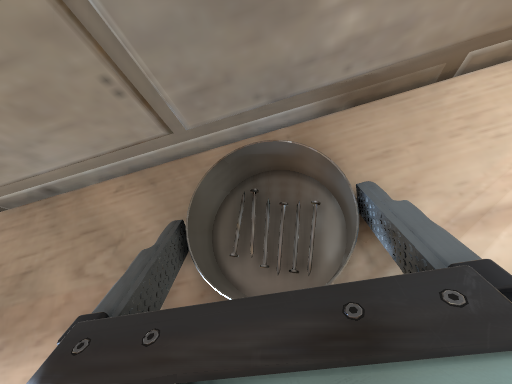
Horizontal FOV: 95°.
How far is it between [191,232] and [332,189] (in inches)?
3.92

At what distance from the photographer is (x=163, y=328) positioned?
0.202 feet

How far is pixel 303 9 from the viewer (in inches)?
5.06

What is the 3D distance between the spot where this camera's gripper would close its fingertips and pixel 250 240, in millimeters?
30

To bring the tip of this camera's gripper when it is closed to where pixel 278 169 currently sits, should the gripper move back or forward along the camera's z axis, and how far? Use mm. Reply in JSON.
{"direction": "forward", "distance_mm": 37}

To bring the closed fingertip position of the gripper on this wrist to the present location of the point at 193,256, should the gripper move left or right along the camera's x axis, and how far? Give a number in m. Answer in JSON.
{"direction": "left", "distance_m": 0.044}

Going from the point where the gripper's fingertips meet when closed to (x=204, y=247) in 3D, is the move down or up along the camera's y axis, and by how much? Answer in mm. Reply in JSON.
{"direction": "down", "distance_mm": 22}

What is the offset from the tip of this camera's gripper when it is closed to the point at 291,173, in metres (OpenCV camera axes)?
(0.020, -0.030, 0.033)

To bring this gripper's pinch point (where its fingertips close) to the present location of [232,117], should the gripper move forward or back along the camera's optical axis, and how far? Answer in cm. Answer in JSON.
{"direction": "forward", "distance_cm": 4.1}

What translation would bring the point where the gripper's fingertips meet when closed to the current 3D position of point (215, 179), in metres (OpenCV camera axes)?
(-0.036, -0.024, 0.014)

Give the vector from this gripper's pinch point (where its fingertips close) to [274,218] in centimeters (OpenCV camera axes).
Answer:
(0.6, 0.4, 2.2)

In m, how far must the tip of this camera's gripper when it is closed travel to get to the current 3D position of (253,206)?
0.024

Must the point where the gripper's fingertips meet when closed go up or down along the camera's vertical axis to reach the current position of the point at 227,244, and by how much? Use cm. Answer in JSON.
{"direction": "down", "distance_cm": 2.4}

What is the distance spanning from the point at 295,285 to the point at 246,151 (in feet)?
0.311

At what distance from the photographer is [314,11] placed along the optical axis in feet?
0.428

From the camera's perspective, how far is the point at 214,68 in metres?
0.149

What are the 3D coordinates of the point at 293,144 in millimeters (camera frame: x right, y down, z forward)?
(24, -31, 151)

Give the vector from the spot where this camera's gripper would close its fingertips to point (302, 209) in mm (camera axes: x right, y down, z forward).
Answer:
(26, -2, 20)

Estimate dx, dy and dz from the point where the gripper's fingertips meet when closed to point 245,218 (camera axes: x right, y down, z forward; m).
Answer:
(-0.016, 0.005, 0.027)

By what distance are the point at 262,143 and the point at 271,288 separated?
0.096 meters
